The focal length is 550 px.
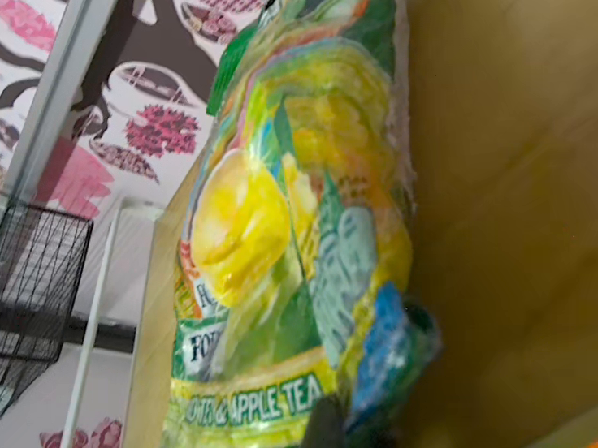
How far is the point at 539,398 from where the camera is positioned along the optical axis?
0.288 feet

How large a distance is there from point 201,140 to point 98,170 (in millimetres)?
132

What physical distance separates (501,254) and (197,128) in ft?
1.722

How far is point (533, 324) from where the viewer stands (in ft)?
0.297

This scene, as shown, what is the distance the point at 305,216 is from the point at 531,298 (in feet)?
0.131

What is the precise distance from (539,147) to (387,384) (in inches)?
1.89

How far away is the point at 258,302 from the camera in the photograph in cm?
12.2

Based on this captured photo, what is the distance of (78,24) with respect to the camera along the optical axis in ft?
1.389

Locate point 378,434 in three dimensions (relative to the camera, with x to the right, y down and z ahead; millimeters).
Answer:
(12, 27, 84)

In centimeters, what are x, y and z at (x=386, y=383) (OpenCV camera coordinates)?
(1.2, 2.0, 7.9)

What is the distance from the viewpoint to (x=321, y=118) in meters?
0.099

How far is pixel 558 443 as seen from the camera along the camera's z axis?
0.086m

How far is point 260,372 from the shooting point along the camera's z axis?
0.385ft

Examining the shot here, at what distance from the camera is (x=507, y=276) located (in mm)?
97

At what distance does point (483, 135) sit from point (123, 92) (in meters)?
0.498

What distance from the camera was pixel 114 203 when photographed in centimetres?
70.9

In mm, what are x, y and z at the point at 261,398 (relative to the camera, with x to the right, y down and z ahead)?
(-7, 30, 116)
